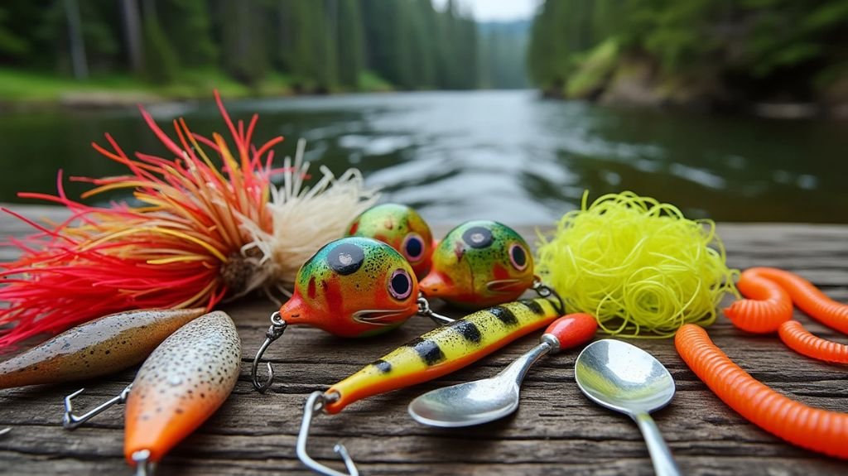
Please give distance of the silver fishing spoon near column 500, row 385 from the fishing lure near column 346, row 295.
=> Approximately 5.1 centimeters.
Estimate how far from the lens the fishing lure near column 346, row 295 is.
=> Approximately 18.1 centimeters.
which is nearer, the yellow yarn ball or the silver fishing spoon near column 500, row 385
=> The silver fishing spoon.
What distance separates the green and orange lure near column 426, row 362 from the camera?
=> Approximately 16.5 centimeters.
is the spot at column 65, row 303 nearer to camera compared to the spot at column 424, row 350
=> No.
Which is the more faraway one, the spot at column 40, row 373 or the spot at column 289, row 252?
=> The spot at column 289, row 252.
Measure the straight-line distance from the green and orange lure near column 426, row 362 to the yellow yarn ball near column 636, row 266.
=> Approximately 9.4 centimeters.
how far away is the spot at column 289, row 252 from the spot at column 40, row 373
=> Approximately 9.5 centimeters.
